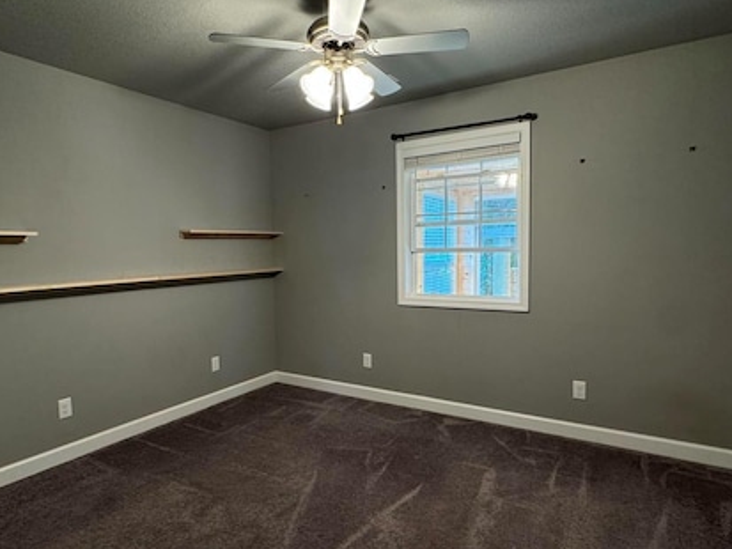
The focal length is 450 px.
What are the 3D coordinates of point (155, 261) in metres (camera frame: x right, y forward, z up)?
(-1.57, 3.20, 0.09)

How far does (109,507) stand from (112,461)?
539mm

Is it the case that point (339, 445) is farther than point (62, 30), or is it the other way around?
point (339, 445)

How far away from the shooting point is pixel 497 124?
3.16 metres

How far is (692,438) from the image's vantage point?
2710 millimetres

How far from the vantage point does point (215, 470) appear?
2.55 meters

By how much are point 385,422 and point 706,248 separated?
2254 millimetres

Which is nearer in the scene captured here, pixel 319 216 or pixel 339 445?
pixel 339 445

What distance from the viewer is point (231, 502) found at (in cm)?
224

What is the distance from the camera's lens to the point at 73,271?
271cm

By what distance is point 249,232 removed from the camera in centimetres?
387

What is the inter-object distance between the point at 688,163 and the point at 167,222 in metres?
3.38

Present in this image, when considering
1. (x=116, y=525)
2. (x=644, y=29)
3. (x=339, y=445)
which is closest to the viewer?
(x=116, y=525)

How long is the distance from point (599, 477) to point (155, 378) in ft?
9.64

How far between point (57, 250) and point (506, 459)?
301 cm

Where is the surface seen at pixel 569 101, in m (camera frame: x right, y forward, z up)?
(1.27, 2.94, 1.09)

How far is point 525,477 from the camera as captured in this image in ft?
8.29

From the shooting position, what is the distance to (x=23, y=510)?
2.12 meters

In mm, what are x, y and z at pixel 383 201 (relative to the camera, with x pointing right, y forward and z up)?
(124, 3636, 585)

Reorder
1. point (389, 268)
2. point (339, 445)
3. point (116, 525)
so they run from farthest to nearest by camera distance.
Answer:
1. point (389, 268)
2. point (339, 445)
3. point (116, 525)

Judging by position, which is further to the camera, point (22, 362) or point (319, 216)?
point (319, 216)

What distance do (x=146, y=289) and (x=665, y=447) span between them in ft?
11.5

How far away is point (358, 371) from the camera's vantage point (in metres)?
3.82
